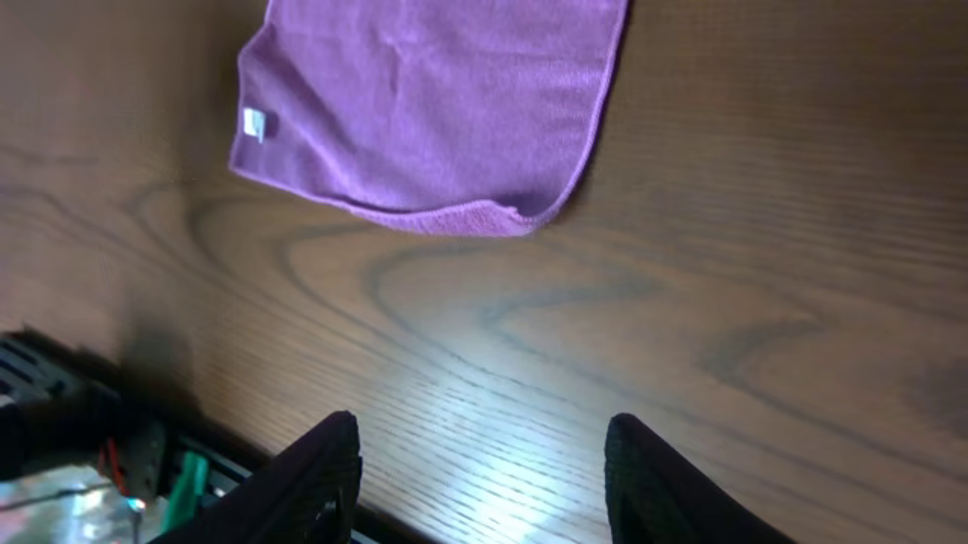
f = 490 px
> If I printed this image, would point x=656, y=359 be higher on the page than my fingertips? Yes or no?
yes
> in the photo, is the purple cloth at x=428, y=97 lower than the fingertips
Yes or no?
no
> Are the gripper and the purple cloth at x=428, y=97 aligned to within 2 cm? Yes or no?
no
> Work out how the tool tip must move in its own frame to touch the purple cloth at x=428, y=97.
left 3.8 cm, up 3.8 cm and forward 29.5 cm
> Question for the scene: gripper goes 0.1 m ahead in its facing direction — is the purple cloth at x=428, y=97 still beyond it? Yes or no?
yes
